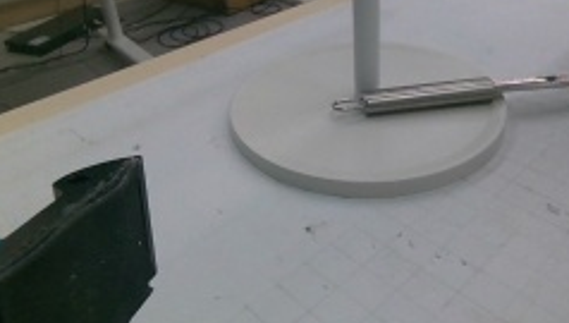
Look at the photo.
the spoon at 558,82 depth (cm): 38
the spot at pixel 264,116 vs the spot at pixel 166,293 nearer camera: spot at pixel 166,293
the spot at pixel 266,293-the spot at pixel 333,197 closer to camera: spot at pixel 266,293
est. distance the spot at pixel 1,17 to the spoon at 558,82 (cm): 241
